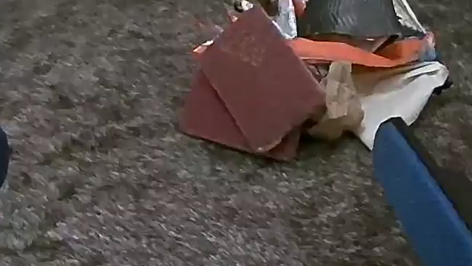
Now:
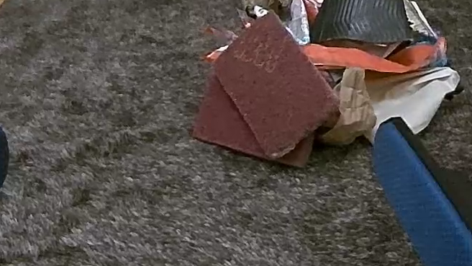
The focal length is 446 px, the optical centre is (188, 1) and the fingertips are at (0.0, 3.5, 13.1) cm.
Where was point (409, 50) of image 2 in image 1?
[396, 45]
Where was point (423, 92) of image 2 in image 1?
[411, 87]
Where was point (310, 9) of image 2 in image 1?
[297, 4]
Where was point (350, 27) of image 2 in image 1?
[337, 22]
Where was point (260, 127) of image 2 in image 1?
[245, 121]
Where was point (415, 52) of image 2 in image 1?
[403, 47]
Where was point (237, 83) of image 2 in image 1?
[223, 77]
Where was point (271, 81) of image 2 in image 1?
[256, 75]
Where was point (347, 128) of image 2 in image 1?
[334, 122]
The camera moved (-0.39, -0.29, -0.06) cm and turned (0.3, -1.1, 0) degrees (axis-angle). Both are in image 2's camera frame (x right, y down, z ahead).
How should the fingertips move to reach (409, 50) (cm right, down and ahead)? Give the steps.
Same point in image 1: (396, 45)
Lens distortion: too large to triangulate
Estimated depth ≈ 32.0 cm
Right of the camera ≈ 17.5 cm
Down from the camera ≈ 3.9 cm
Offset = (right, down, depth) - fingertips = (17.5, 3.9, 32.0) - (0.0, 3.5, 13.1) = (17.5, 0.4, 18.9) cm
Between the fingers? no
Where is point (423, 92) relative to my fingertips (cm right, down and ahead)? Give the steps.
Same point in image 1: (411, 87)
Lens distortion: too large to triangulate
Estimated depth ≈ 27.9 cm
Right of the camera ≈ 16.6 cm
Down from the camera ≈ 6.4 cm
Offset = (right, down, depth) - fingertips = (16.6, 6.4, 27.9) - (0.0, 3.5, 13.1) = (16.6, 2.9, 14.8) cm
Between the fingers? no
